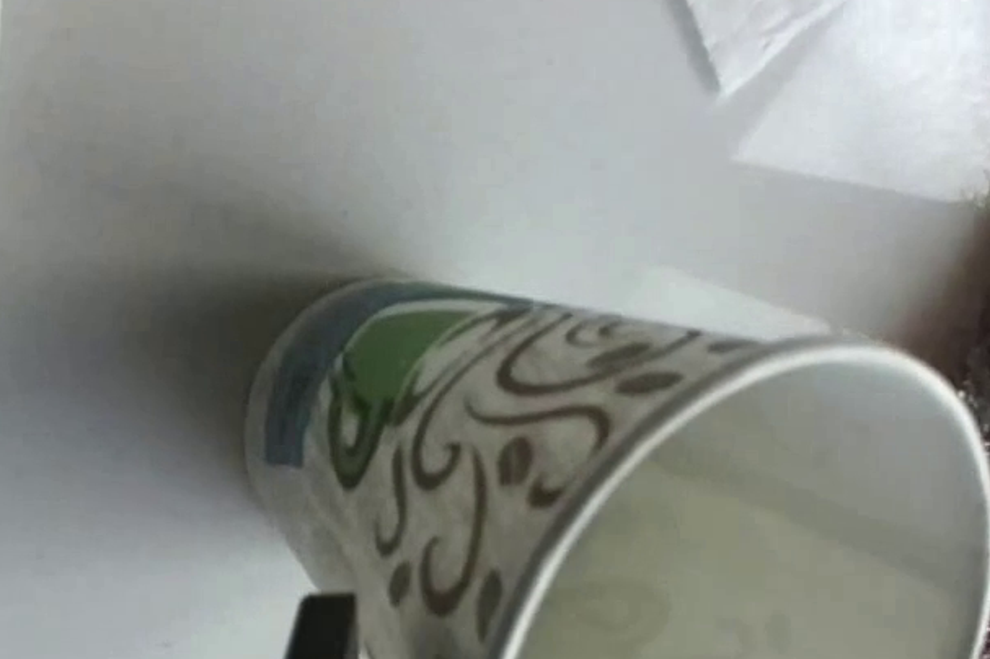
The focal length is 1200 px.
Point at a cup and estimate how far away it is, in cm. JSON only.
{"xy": [651, 519], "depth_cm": 20.7}
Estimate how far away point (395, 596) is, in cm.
16.1
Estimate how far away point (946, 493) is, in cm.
16.8
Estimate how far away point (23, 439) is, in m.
0.214
